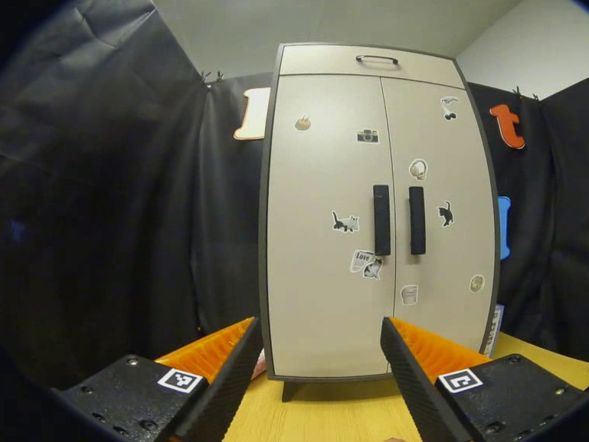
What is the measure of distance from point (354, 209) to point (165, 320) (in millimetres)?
764

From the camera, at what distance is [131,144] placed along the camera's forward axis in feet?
1.838

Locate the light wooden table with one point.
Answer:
(323, 423)

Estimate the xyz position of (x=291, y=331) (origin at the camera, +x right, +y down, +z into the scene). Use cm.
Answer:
(-1.2, 25.3, 45.2)

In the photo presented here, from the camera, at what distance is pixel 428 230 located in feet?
1.387

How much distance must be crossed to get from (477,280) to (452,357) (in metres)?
0.449

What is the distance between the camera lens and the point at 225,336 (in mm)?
121

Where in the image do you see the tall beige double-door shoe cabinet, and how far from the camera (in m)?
[378,217], 0.414 m

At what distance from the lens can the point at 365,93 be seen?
1.546ft

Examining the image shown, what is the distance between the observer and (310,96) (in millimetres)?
485

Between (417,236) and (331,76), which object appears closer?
(417,236)

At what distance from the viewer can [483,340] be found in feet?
1.219

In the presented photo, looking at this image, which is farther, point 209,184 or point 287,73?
point 209,184

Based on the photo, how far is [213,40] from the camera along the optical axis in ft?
3.872

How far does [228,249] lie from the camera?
931 mm

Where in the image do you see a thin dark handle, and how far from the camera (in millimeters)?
(377, 59), 479 millimeters

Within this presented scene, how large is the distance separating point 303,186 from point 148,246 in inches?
21.95

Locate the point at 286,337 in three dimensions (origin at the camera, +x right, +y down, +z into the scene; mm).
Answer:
(-22, 271, 452)

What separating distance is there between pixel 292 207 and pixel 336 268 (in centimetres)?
15.4
